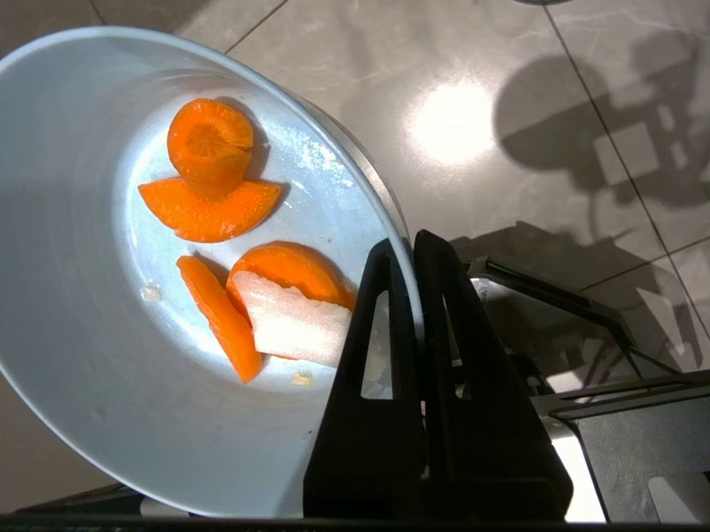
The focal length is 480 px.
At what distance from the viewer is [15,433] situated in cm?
78.3

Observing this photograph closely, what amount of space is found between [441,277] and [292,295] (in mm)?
44

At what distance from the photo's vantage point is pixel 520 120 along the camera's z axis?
0.672 metres

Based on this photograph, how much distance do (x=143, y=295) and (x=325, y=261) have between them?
0.061 metres

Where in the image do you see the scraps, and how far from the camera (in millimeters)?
[215, 207], 127 millimeters

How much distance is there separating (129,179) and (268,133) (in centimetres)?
4.6

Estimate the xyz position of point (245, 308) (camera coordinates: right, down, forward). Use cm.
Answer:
(-3.1, 1.2, 13.6)

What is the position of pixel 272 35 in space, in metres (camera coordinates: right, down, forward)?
(-0.130, -0.365, 0.757)

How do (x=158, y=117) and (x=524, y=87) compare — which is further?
(x=524, y=87)

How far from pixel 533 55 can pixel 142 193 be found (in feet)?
2.143

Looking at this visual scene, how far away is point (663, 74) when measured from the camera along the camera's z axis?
0.598 m

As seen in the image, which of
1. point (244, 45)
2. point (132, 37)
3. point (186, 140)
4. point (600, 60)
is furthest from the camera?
point (244, 45)

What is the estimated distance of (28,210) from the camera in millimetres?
121

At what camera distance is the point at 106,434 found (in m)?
0.129

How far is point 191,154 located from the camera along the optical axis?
11.7 centimetres

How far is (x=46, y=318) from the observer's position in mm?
128

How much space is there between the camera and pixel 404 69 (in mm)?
706

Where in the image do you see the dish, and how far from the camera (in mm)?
(45, 296), 128 mm

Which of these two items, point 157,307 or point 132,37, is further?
point 157,307
